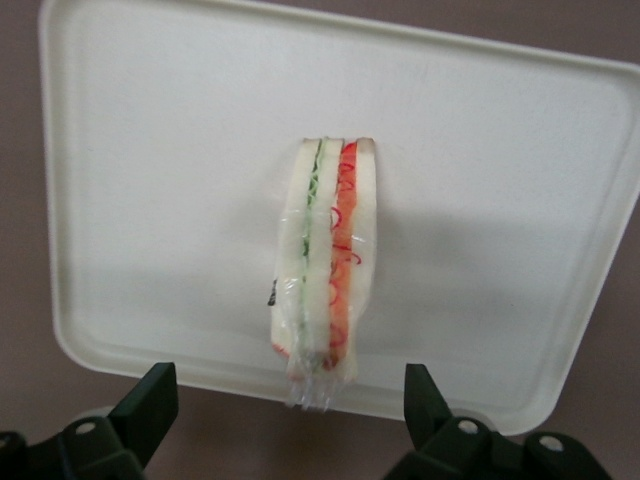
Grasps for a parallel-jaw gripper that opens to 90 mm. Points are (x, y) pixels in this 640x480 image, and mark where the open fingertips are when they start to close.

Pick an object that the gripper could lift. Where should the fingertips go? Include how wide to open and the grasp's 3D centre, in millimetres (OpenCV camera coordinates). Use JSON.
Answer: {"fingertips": [[258, 268], [390, 279]], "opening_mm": 75, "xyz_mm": [1, 16, 220]}

